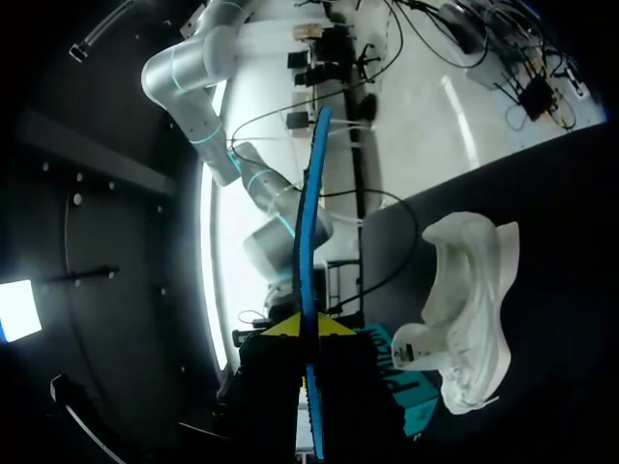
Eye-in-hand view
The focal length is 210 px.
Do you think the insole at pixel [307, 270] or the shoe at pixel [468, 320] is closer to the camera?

insole

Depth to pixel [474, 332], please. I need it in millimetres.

141

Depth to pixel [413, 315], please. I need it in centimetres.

41.5

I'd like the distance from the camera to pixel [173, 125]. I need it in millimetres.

2623

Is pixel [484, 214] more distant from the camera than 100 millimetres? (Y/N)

Y

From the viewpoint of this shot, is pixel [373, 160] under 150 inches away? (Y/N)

Y

